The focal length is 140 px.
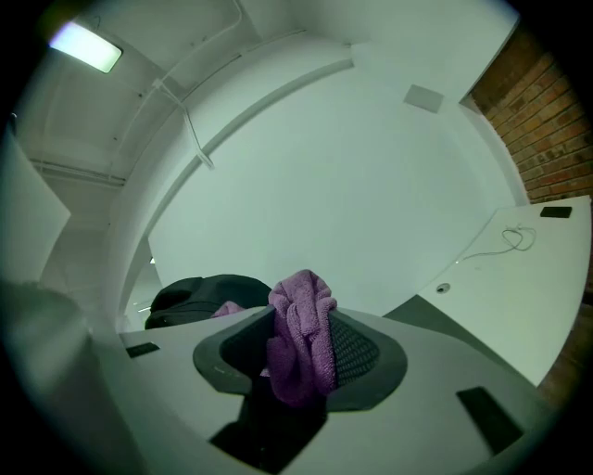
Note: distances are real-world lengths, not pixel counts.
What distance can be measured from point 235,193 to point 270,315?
0.78 m

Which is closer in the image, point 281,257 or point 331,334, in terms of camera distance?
point 331,334

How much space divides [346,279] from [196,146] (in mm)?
1263

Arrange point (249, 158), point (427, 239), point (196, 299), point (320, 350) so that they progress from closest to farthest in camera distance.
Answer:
point (320, 350) < point (196, 299) < point (427, 239) < point (249, 158)

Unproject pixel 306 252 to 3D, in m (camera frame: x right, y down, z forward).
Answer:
(0.029, 0.064, 0.645)

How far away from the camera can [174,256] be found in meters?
0.84

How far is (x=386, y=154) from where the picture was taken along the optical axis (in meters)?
0.55

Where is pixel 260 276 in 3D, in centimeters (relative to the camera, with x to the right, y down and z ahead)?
(-20.1, 19.0, 69.3)

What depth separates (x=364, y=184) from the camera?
58.3cm

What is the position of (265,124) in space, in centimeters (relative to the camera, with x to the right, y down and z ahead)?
(-20.6, -68.4, 68.6)

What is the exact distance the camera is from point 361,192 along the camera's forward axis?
0.59m

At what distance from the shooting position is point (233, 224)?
0.72 m

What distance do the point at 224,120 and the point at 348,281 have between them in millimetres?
1225

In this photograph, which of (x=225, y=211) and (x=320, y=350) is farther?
(x=225, y=211)

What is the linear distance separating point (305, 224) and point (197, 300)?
21.47 inches

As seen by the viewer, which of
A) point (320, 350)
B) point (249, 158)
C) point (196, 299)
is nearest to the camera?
point (320, 350)

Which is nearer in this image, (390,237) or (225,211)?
(390,237)

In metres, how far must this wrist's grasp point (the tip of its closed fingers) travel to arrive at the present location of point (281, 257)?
0.57

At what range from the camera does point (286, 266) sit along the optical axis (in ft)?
2.18

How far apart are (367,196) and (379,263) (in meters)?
0.30

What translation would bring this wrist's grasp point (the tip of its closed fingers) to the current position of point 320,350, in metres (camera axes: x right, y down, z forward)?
(0.022, 0.032, -0.017)

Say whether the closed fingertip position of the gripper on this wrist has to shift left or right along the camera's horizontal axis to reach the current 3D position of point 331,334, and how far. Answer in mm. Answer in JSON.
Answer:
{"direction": "right", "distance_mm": 31}

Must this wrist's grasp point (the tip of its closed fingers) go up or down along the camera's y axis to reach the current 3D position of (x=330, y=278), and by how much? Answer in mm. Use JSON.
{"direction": "down", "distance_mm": 130}

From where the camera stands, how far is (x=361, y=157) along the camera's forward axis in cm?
58.1

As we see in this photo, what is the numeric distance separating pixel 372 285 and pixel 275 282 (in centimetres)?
46.5

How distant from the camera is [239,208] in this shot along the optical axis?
2.344 ft

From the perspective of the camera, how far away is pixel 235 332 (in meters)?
0.06
